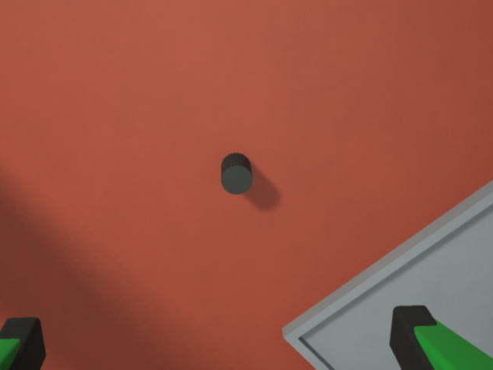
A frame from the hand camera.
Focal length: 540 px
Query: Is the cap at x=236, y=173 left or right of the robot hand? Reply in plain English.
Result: Aligning the TCP with the cap at x=236, y=173 requires a shift to the right.
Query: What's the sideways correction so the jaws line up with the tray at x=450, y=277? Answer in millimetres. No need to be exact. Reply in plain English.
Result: In the left-right direction, the tray at x=450, y=277 is displaced from the claw by 169 mm to the right.
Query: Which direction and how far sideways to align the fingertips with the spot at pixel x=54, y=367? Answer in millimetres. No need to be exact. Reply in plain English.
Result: Measured left/right from the fingertips, the spot at pixel x=54, y=367 sits 122 mm to the left.
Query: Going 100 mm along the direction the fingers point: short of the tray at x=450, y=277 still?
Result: Yep.
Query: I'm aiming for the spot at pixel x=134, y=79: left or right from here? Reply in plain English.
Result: The spot at pixel x=134, y=79 lies to the gripper's left.
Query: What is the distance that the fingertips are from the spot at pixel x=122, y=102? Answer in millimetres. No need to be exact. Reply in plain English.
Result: The Euclidean distance from the gripper fingertips to the spot at pixel x=122, y=102 is 253 mm.
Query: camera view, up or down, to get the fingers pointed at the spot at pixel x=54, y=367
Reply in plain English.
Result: To point right at the spot at pixel x=54, y=367, the image-frame shift for the gripper is down.
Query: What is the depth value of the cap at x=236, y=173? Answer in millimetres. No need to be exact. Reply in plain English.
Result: The range from the camera to the cap at x=236, y=173 is 329 mm.
